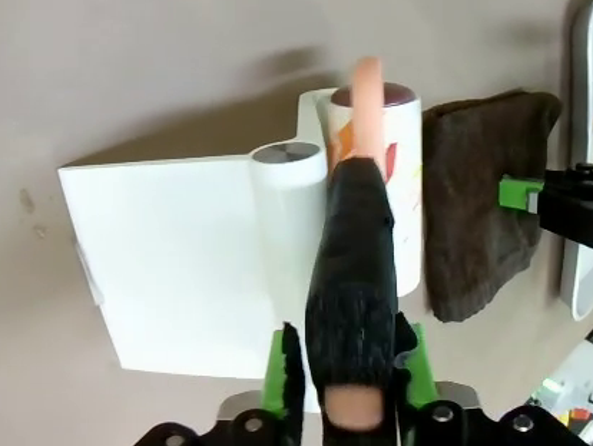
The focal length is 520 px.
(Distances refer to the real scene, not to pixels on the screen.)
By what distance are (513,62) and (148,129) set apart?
0.291 meters

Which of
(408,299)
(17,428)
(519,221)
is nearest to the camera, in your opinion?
(17,428)

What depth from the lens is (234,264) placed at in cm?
19.5

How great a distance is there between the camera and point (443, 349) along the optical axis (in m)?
0.415

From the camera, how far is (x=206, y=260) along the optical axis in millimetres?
198

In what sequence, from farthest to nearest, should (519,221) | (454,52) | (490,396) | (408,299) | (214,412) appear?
1. (490,396)
2. (519,221)
3. (408,299)
4. (454,52)
5. (214,412)

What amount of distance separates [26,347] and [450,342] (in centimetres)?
33.1

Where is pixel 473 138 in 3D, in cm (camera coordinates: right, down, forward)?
(12.2, -5.7, 34.0)

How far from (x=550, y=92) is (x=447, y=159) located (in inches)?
6.76

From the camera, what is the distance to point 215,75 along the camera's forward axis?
22.7 centimetres

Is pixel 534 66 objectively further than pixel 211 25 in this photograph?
Yes

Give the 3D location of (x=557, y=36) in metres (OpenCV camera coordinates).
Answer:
(0.235, -0.164, 0.404)

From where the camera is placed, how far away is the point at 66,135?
195 mm

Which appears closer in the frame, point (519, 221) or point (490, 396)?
point (519, 221)

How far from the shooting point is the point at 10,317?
0.200m

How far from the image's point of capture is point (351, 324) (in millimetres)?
107

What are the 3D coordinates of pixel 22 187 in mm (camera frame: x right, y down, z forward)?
(-111, -13, 189)

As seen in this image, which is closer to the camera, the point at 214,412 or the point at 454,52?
the point at 214,412

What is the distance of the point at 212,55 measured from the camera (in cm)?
22.3

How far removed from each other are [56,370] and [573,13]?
49.8cm

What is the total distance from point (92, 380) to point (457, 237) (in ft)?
0.842

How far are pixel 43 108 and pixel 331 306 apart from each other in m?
0.147

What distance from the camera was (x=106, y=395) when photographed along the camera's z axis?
23.9 centimetres
